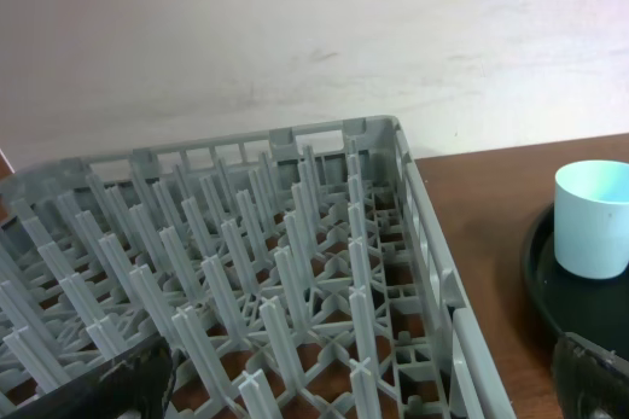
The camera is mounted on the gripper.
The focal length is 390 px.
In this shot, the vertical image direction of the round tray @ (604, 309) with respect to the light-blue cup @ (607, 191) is down.
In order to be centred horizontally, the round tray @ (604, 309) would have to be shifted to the left.
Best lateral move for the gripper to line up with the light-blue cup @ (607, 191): right.
